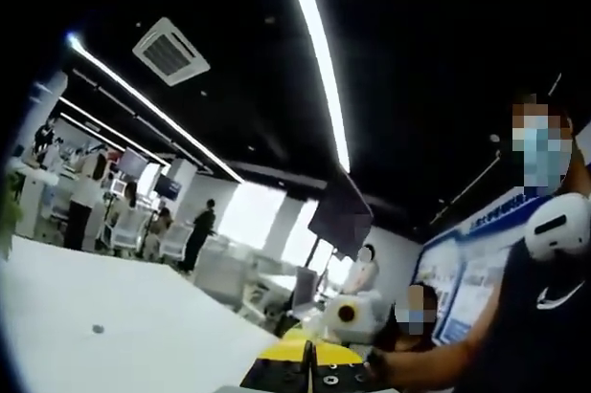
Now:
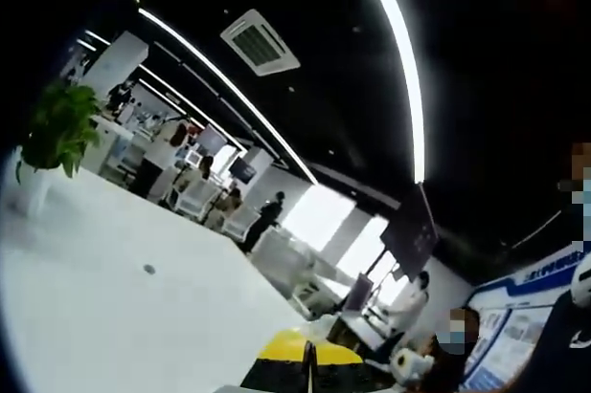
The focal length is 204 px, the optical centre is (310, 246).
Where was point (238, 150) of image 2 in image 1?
[162, 166]
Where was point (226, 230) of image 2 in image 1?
[164, 253]
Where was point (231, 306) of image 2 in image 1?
[183, 339]
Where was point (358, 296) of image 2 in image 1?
[305, 290]
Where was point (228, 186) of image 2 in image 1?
[157, 208]
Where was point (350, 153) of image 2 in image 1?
[270, 145]
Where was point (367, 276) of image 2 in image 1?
[308, 267]
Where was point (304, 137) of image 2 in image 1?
[222, 139]
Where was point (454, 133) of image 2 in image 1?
[373, 106]
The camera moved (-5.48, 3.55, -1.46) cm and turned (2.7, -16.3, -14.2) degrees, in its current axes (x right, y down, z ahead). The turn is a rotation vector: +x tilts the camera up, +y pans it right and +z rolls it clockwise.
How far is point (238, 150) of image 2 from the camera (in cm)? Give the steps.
Same point in image 1: (162, 166)
Lens distortion: too large to triangulate
Estimated depth ≈ 599.1 cm
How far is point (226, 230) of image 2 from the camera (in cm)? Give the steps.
Same point in image 1: (164, 253)
Lens distortion: too large to triangulate
Estimated depth ≈ 287.0 cm
